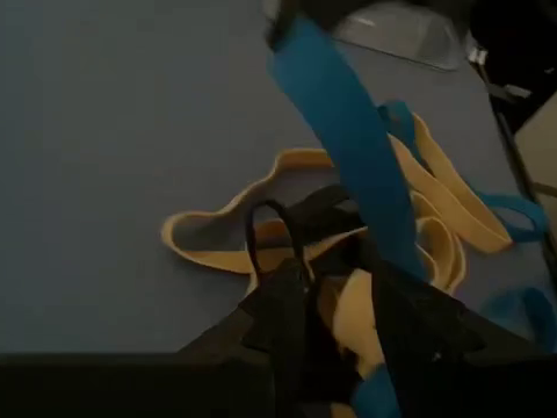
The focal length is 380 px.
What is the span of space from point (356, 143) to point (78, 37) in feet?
0.967

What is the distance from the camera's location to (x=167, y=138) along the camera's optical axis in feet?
0.848

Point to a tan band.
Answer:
[352, 312]

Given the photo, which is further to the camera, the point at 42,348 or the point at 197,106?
the point at 197,106

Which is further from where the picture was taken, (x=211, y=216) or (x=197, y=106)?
(x=197, y=106)

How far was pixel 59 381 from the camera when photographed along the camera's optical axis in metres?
0.037

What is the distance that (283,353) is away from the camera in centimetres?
6.6

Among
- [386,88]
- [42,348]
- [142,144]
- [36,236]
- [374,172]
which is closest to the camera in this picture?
[374,172]

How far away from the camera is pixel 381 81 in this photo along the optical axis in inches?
14.26

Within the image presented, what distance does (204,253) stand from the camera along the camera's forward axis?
205mm

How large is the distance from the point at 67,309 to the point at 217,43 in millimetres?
253

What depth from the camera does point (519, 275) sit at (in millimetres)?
252

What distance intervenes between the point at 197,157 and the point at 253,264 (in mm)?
90

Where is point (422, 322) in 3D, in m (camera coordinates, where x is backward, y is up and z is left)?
(-0.068, -0.021, -0.027)

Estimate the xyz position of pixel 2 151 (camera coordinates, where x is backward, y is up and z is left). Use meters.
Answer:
(-0.226, 0.033, 0.158)

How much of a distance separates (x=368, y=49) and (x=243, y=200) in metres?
0.257

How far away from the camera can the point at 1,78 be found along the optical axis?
0.852 ft

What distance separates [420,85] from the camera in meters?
0.376
